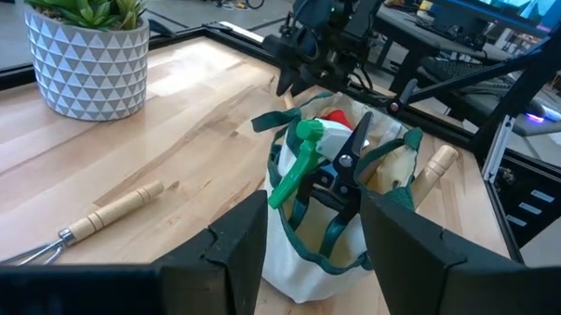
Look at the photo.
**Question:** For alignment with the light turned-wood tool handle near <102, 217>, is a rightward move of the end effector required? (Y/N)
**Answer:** N

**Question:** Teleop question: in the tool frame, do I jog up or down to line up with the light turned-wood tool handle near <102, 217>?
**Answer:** down

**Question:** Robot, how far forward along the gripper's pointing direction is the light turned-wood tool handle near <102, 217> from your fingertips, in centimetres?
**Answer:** 14.4 centimetres

